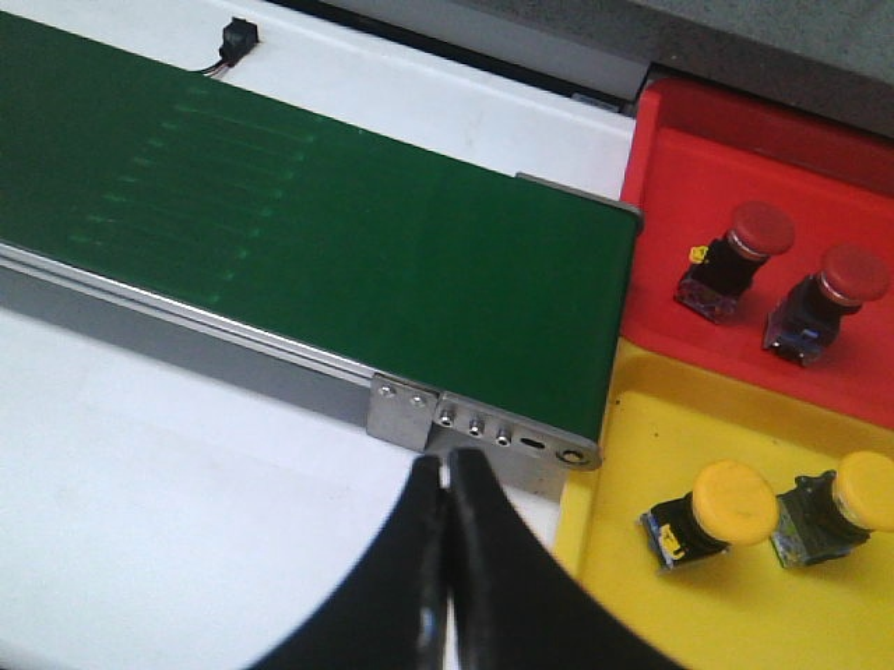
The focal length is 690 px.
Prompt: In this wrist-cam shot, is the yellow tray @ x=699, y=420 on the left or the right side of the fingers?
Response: Right.

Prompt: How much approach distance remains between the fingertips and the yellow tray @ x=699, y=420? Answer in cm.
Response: 26.2 centimeters.

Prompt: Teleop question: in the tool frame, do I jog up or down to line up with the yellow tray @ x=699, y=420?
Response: Down.

